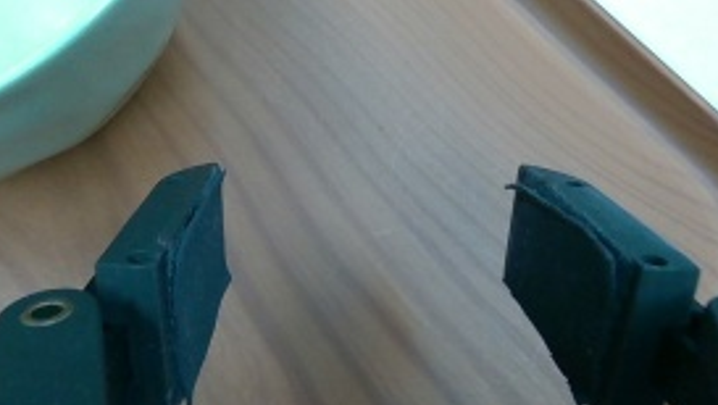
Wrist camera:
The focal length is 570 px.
distance camera the surface at [185, 117]
Use centimeters. Roughly is fine. Digits only.

14

camera distance: the surface at [330, 285] less than the surface at [590, 195]? Return a boolean.

False

Work out how far the surface at [74, 27] is from the camera's viewpoint. Use centimeters. Roughly is fine. Digits only.

8

Give the 3D distance separating the surface at [80, 337] and the surface at [185, 117]. Use centimeters. Roughly is fine. Digits only.

9

